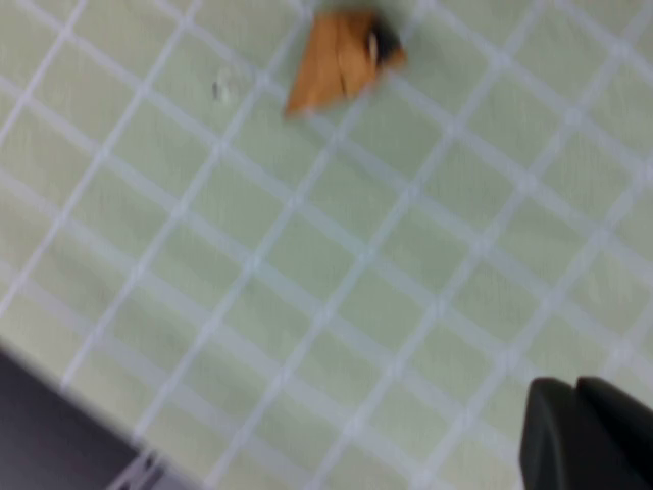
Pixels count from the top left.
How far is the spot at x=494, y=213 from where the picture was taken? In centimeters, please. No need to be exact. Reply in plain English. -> From where the picture was taken, the spot at x=494, y=213 is about 32 centimeters away.
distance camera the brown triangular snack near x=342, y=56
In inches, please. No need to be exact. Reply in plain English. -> The z-distance from the camera to the brown triangular snack near x=342, y=56 is 12 inches.
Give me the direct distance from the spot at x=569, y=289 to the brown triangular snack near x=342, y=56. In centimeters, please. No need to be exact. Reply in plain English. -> Measured in 3D, the distance from the spot at x=569, y=289 to the brown triangular snack near x=342, y=56 is 17 centimeters.
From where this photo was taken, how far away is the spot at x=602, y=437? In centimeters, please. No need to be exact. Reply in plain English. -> The spot at x=602, y=437 lies at roughly 9 centimeters from the camera.
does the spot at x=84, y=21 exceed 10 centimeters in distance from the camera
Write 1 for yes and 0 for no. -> 1
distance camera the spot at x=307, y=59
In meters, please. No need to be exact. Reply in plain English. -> From where the picture was taken, the spot at x=307, y=59 is about 0.31 meters away.
